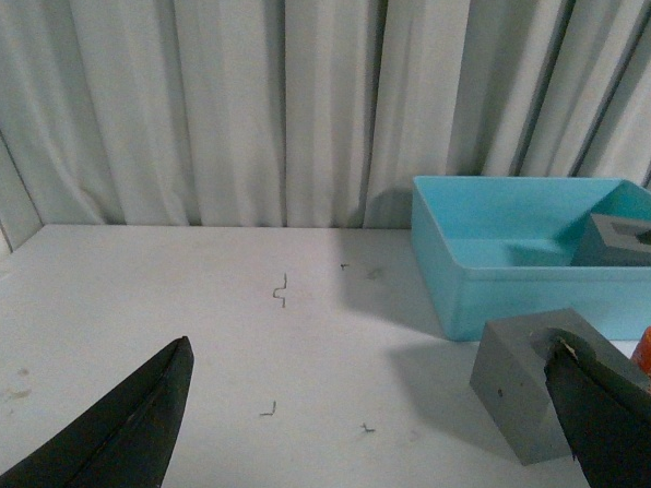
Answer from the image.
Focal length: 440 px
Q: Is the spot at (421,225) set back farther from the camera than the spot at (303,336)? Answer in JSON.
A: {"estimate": true}
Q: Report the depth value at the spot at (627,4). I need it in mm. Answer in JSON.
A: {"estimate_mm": 513}
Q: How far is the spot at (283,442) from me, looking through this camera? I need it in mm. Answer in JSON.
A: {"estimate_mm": 366}
